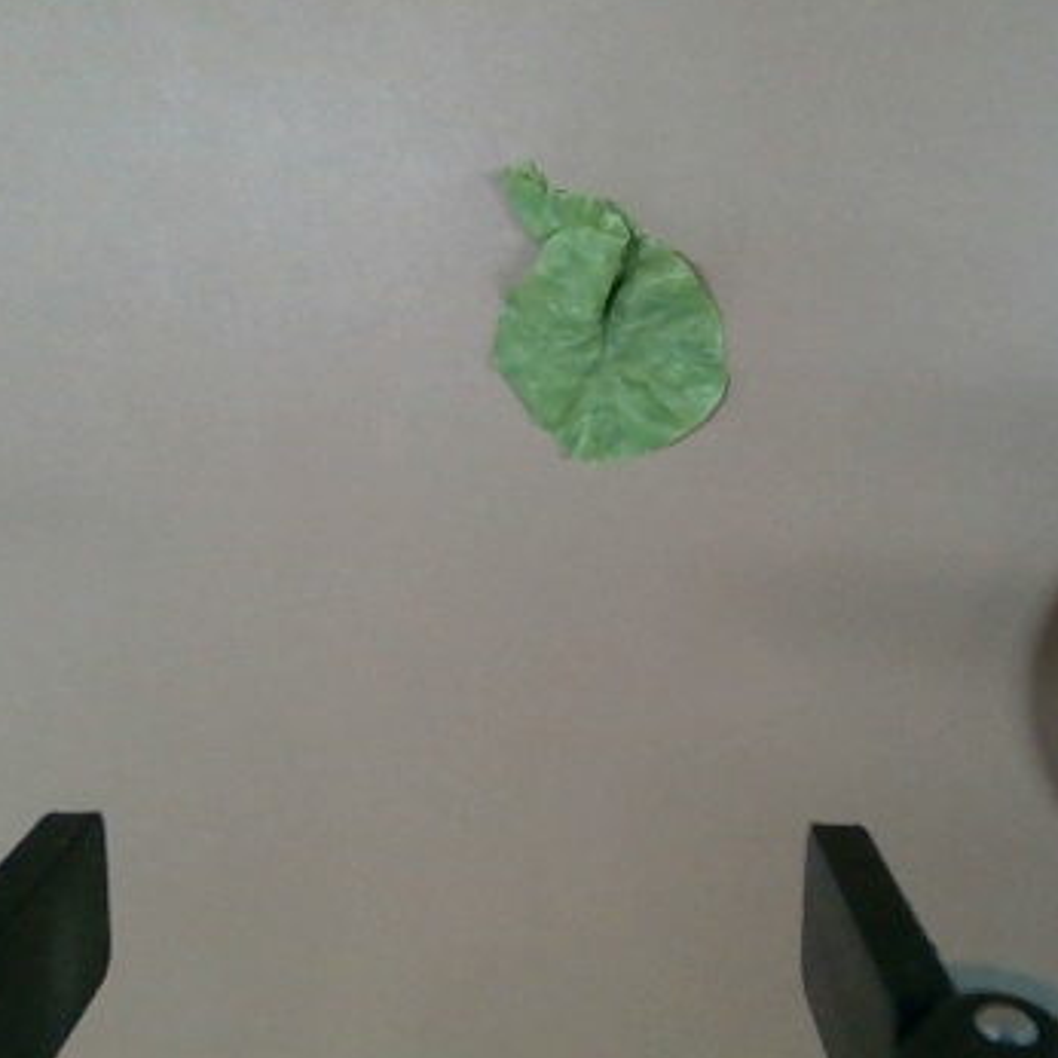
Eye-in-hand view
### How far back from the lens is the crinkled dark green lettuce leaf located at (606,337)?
About 56.4 cm

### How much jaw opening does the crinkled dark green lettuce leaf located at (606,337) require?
About 10.3 cm

